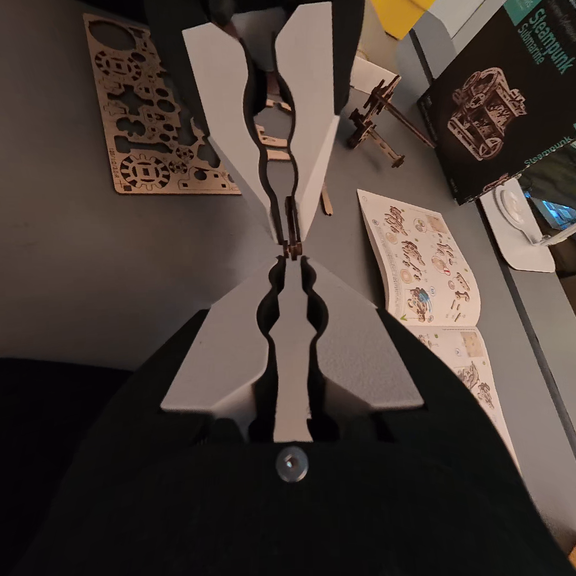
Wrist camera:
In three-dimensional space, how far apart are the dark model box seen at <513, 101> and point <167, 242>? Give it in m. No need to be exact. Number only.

0.42

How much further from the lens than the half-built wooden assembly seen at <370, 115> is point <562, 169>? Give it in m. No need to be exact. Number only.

3.02

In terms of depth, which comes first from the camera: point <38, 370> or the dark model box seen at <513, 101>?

point <38, 370>

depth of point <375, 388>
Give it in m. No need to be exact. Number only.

0.07

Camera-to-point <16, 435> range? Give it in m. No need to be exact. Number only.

0.11

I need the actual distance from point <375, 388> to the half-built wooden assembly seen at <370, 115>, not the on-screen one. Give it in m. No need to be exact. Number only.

0.31

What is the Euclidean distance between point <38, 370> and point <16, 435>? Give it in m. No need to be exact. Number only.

0.03

